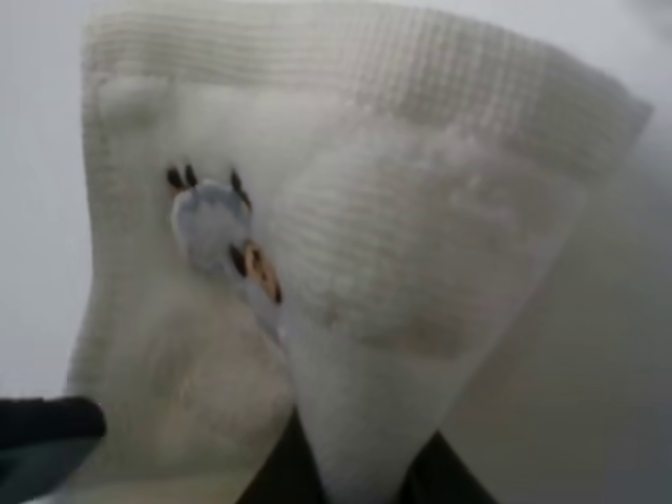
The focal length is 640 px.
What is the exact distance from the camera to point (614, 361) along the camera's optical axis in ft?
0.504

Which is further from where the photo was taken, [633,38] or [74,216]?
[74,216]

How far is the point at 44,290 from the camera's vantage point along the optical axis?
28.9 cm

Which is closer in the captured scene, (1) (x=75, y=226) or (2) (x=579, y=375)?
(2) (x=579, y=375)

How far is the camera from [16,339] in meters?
0.304

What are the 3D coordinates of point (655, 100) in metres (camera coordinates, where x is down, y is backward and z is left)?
(-0.034, -0.144, -0.071)

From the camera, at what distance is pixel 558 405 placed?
0.521ft

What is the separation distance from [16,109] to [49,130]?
0.096 ft

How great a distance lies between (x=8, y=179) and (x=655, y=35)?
0.902 feet

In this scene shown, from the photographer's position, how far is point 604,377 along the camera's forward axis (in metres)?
0.155

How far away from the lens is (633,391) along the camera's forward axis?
5.98 inches

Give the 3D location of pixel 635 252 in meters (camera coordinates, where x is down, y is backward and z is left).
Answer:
(0.000, -0.151, -0.070)

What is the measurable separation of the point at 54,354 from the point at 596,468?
0.229 m

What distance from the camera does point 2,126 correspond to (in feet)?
0.991

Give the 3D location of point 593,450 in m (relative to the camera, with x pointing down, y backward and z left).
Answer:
(0.047, -0.156, -0.062)

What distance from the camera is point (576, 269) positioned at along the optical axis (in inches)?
6.14

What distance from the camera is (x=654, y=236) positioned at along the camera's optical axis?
5.85 inches

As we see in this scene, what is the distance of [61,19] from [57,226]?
0.087 metres

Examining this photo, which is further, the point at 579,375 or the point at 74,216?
the point at 74,216

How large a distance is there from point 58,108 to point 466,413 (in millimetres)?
212

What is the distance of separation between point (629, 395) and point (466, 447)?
0.043 m
